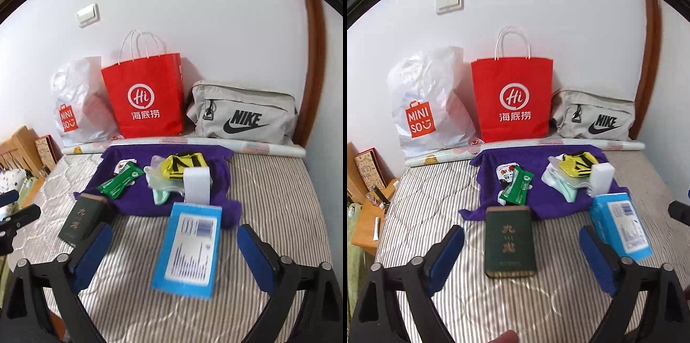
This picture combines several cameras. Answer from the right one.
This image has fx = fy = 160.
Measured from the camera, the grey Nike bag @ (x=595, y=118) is 18.8 inches away.
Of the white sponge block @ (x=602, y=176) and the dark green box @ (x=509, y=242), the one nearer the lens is the dark green box.
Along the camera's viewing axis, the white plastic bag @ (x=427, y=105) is 13.9 inches out.
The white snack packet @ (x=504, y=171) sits 16.5 inches from the camera.
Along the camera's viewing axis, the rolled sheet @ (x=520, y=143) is 18.4 inches out.
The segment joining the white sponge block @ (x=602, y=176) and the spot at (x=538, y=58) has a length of 14.2 inches.
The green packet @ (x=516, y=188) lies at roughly 14.1 inches from the camera.
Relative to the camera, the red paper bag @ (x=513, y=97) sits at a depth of 17.2 inches.
